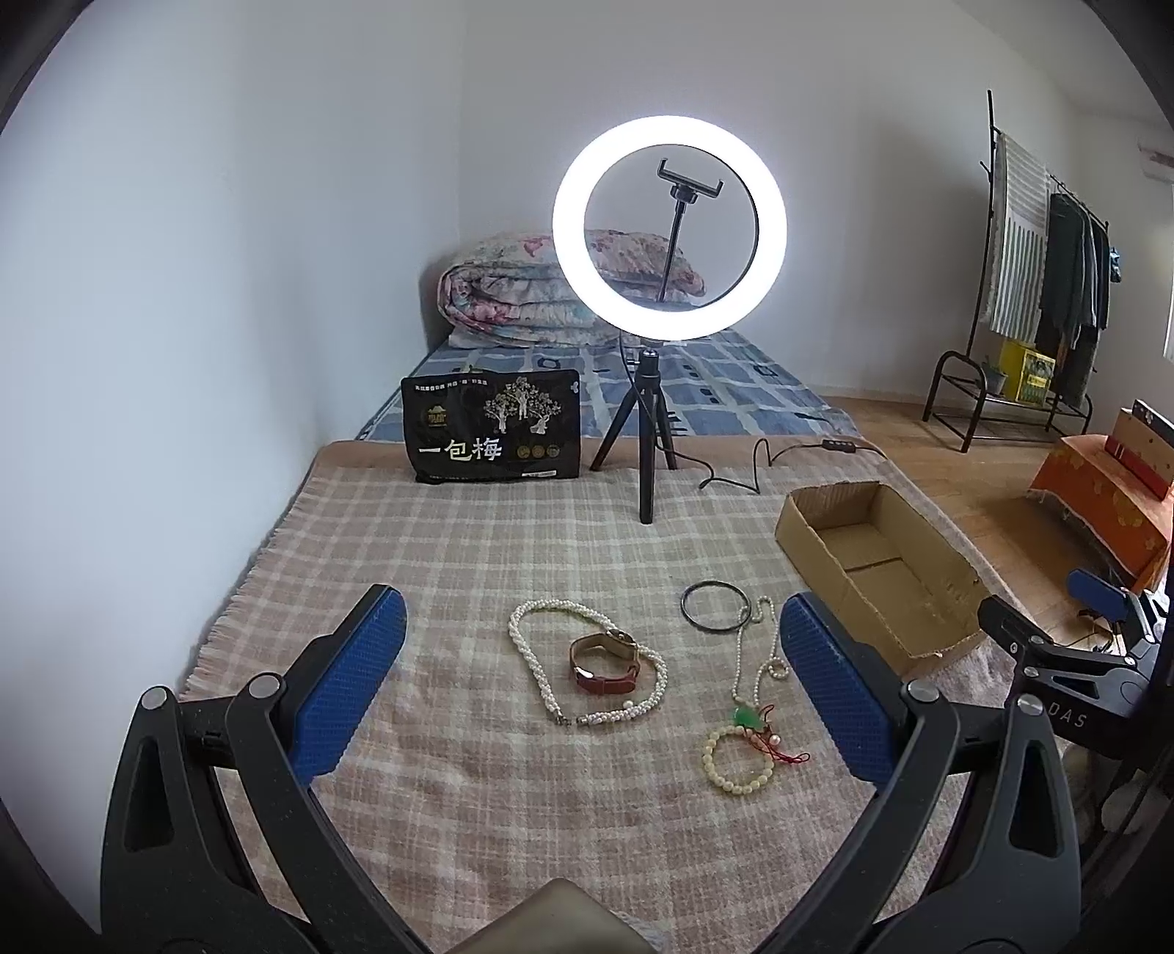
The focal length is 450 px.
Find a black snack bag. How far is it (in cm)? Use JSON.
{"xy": [470, 425], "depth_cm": 57.7}
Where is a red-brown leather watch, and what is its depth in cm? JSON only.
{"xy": [613, 641], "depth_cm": 36.8}
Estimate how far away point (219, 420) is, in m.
0.382
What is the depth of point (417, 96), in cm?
82.3
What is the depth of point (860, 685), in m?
0.067
